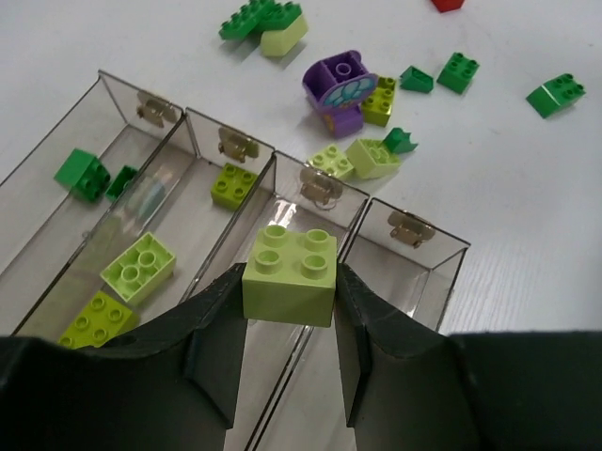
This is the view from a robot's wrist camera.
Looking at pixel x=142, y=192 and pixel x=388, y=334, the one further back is pixel x=142, y=192.
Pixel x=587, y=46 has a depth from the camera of 44.7 cm.
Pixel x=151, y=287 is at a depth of 27.9 cm.
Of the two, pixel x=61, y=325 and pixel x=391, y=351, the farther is pixel x=61, y=325.
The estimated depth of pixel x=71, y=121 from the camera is 28.2 cm.
